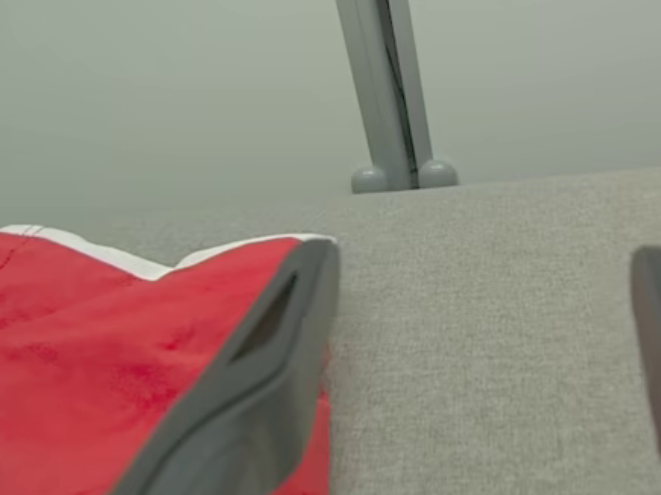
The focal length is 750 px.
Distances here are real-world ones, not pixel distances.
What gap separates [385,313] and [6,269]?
0.155 m

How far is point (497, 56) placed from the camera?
26.75 inches

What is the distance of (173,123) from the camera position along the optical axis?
0.797m

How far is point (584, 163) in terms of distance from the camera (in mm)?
718

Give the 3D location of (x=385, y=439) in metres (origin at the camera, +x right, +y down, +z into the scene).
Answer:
(0.020, 0.071, 0.279)

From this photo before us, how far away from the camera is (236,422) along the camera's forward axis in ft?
0.263

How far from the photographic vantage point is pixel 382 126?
751 millimetres

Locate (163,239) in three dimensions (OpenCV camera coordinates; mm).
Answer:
(-97, -6, 475)

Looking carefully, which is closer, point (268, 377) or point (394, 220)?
point (268, 377)

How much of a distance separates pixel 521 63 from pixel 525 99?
0.037 meters

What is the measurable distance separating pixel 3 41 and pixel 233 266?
0.590 metres

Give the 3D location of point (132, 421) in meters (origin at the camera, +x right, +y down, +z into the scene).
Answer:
(-0.061, 0.055, 0.256)

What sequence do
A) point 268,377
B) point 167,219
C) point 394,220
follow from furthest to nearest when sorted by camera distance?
point 167,219, point 394,220, point 268,377

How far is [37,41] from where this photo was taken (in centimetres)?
78.2

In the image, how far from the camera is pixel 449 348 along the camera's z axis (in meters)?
0.314

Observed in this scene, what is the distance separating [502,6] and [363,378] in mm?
459

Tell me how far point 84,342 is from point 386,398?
0.110 m

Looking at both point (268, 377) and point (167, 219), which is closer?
point (268, 377)

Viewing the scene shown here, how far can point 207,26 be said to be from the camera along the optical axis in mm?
731

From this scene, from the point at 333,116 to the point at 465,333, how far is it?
46.6cm

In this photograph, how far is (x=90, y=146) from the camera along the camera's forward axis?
0.835m

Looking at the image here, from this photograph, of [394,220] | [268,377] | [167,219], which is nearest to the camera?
[268,377]
